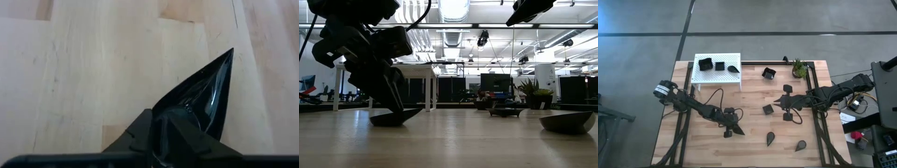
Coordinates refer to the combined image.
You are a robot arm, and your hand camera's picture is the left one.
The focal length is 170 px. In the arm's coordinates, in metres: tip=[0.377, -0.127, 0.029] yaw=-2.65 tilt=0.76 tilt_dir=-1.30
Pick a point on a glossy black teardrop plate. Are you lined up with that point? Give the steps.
Glossy black teardrop plate: pixel (203, 97)
Spot straight below the gripper: (161, 118)
Offset right in the picture ≈ 0.025 m
Offset up in the picture ≈ 0.013 m
Picture right, in the arm's axes = (cos(yaw), sin(yaw)) = (cos(-2.65), sin(-2.65)) = (-0.882, -0.472)
Picture up, in the arm's axes = (-sin(yaw), cos(yaw)) = (0.472, -0.882)
Move = offset right × picture right + offset up × picture up = 0.025 × (-0.882, -0.472) + 0.013 × (0.472, -0.882) = (-0.016, -0.023) m
Target = tip + move = (0.377, -0.127) + (-0.016, -0.023) = (0.361, -0.150) m
Distance to move = √((-0.016)² + (-0.023)²) = 0.028 m
Lined up (within 0.02 m)? 0.028 ≥ 0.02, so no
